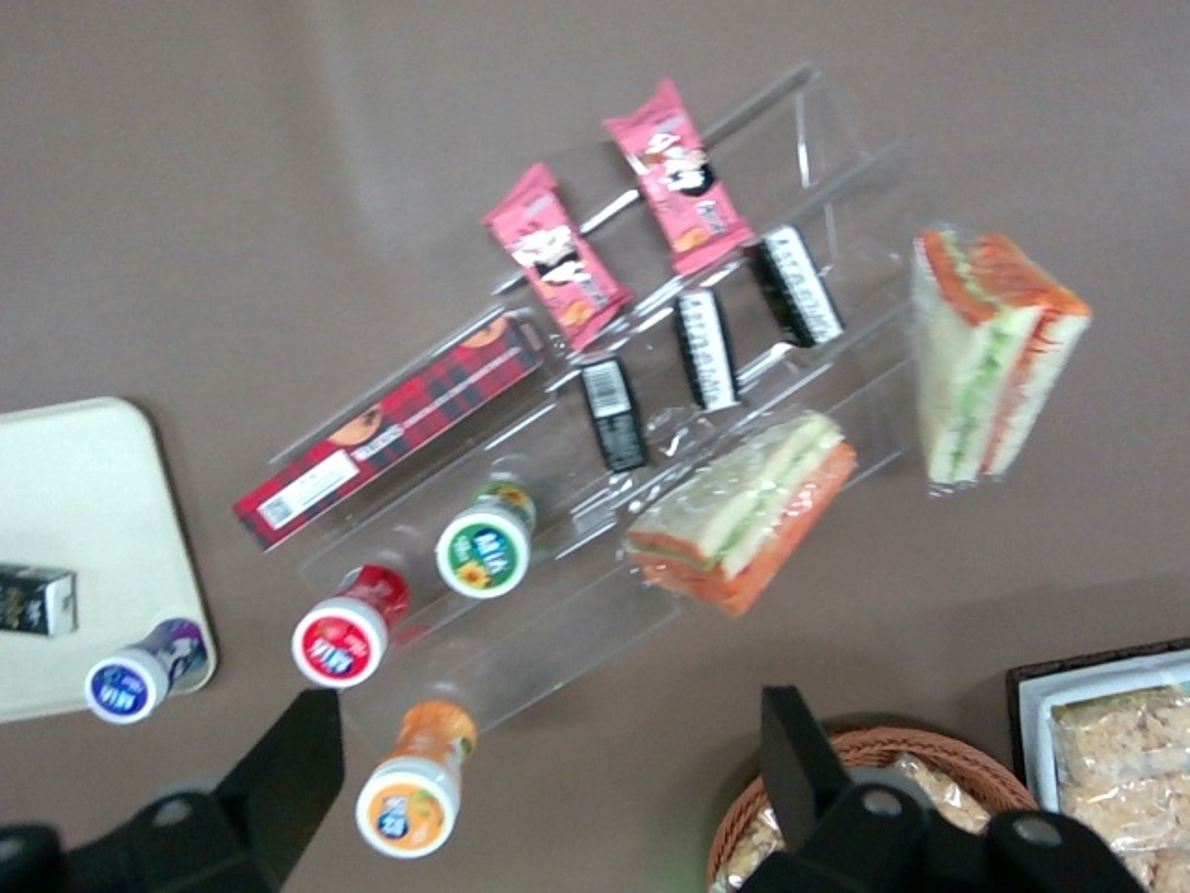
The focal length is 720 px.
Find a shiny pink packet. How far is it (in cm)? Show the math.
Position in the image: (659, 140)
Opposite edges: (639, 110), (718, 259)
Apparent size = √((718 - 639)² + (259 - 110)²) = 169 px
True size ≈ 11.6 cm
Depth = focal length × true size / apparent size = 720 × 11.6 / 169 = 49.4 cm
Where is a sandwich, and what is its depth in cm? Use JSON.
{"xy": [716, 538], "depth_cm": 35.0}
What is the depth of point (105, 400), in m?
0.591
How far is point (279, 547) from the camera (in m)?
0.615
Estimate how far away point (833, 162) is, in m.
0.552
